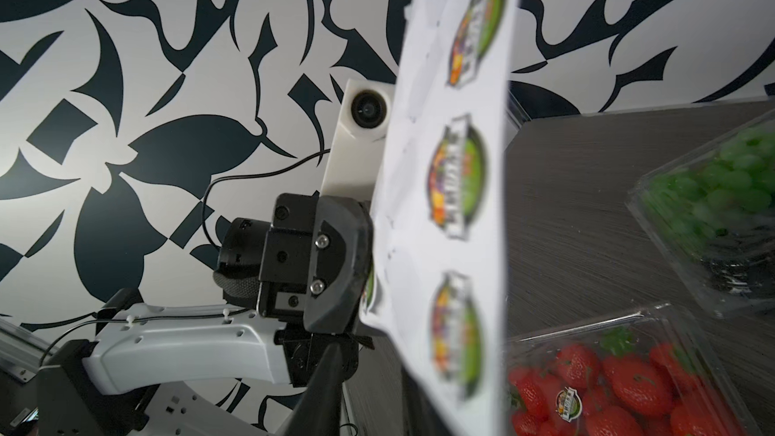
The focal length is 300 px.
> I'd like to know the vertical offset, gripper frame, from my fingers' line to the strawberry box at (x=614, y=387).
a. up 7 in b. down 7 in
b. down 7 in
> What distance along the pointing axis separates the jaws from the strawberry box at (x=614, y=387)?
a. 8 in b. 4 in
b. 4 in
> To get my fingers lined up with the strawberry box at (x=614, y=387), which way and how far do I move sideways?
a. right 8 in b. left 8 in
a. right 8 in
